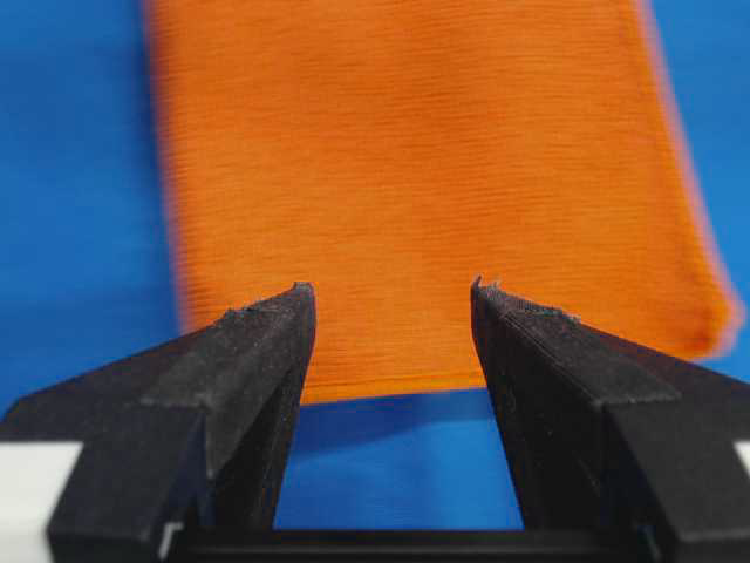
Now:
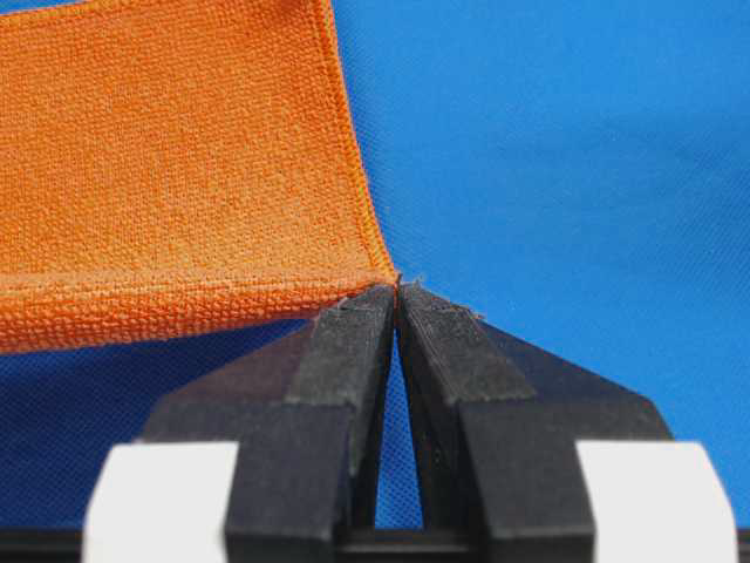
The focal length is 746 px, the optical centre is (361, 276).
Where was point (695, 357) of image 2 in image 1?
out of view
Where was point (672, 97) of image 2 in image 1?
out of view
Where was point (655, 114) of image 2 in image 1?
out of view
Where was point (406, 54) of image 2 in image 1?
out of view
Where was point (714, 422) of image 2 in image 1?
out of view
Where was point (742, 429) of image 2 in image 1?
out of view
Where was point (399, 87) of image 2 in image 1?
out of view
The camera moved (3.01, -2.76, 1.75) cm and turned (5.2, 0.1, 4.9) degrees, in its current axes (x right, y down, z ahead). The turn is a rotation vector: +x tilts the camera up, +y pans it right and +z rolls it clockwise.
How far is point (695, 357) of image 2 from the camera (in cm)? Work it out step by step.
Match in image 1: out of view, so can't triangulate
Depth ≈ 21.4 cm
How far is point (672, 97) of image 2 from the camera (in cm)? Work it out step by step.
Match in image 1: out of view, so can't triangulate
Depth ≈ 23.8 cm
